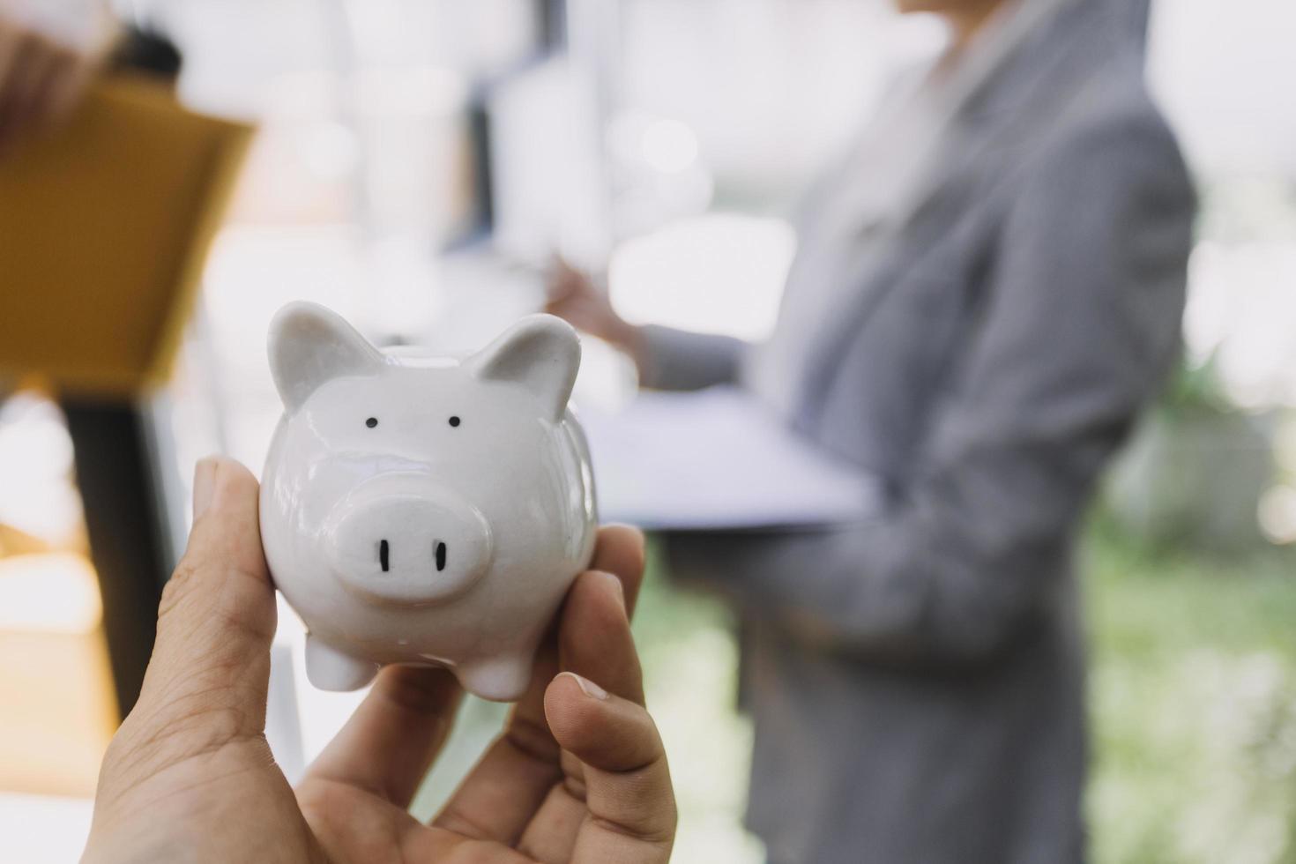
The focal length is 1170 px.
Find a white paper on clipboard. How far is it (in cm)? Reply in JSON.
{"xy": [718, 468], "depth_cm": 95.3}
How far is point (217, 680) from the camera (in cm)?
59.9
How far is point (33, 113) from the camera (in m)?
0.83
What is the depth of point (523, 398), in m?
0.62
